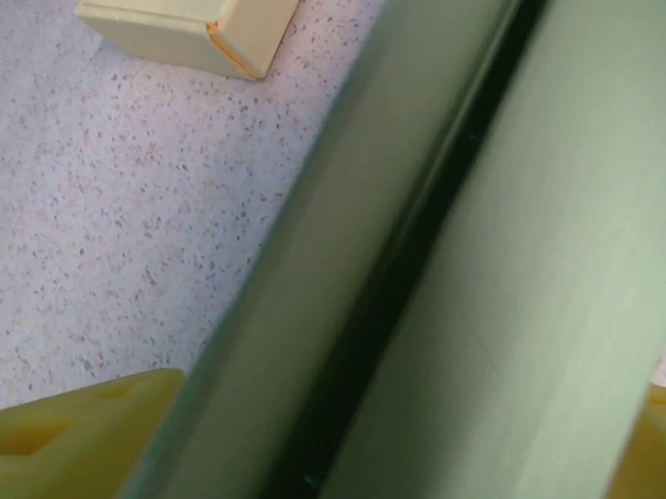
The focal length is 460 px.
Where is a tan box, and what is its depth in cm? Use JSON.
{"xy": [202, 7], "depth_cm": 20.9}
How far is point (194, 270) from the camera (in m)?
0.225
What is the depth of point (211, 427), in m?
0.074
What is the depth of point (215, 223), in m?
0.228
